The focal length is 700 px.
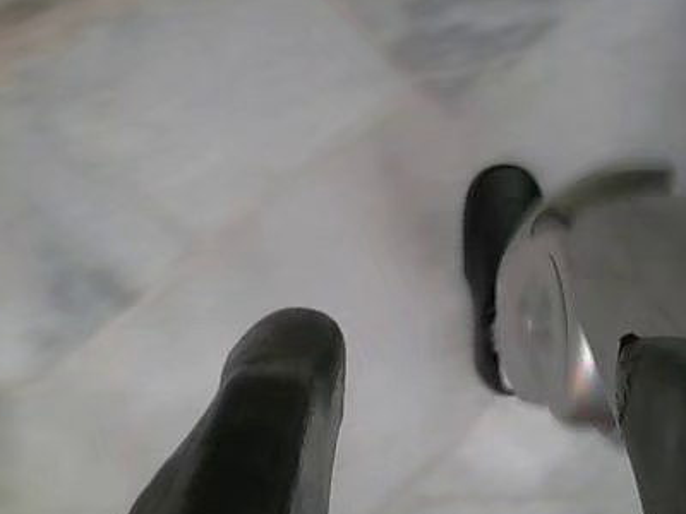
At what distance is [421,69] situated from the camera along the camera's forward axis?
585mm

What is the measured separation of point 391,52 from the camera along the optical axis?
58.5cm

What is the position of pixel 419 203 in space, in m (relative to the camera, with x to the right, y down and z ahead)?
(0.066, -0.046, 0.600)

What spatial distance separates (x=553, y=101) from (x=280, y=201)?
0.247 metres

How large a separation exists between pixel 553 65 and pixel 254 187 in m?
0.273

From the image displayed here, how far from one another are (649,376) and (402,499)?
0.586 m

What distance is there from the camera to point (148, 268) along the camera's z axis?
0.630 metres

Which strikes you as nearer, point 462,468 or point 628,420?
point 628,420

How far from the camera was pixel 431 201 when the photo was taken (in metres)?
0.599

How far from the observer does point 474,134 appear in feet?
1.932

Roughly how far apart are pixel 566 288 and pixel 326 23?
40.0 cm

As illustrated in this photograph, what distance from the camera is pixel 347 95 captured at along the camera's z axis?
59.3 centimetres

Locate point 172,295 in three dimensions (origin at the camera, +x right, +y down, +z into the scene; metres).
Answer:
(-0.149, 0.034, 0.632)

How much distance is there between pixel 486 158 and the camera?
1.937 feet

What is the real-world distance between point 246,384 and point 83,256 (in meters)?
0.599

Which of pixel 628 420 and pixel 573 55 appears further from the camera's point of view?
pixel 573 55

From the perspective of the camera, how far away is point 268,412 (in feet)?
0.227

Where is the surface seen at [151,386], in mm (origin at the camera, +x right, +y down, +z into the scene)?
(-172, 118, 648)

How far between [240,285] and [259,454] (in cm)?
56.7

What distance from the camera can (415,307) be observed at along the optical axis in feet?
2.004
